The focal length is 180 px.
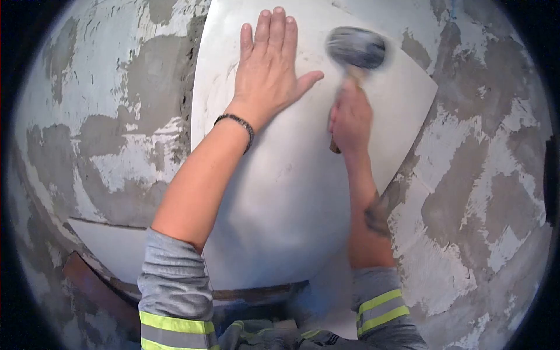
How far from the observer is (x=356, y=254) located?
29.7cm

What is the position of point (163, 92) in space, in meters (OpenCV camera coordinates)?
(-0.206, -0.152, 0.229)

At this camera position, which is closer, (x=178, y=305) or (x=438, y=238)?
(x=178, y=305)

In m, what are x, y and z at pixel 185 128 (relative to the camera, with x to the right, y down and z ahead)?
(-0.181, -0.097, 0.285)

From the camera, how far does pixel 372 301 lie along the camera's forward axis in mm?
220

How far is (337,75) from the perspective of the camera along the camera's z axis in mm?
281

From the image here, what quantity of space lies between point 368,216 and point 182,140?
369mm

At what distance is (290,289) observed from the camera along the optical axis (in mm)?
1022

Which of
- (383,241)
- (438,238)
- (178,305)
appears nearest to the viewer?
(178,305)

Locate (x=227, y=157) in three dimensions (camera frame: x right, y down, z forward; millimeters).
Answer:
(-72, -30, 221)

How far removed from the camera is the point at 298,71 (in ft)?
0.873

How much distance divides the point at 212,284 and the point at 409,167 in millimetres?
1012

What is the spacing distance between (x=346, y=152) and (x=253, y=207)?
0.269 meters

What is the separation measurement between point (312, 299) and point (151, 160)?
1150 mm

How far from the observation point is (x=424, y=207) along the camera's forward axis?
0.415 meters

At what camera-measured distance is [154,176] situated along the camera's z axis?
32.8 cm

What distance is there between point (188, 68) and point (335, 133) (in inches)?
10.78

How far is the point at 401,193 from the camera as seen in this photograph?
20.05 inches

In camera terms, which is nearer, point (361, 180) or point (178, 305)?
point (178, 305)

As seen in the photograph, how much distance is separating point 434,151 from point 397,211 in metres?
0.237

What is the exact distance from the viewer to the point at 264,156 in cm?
36.2

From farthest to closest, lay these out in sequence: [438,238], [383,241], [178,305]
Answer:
[438,238] → [383,241] → [178,305]
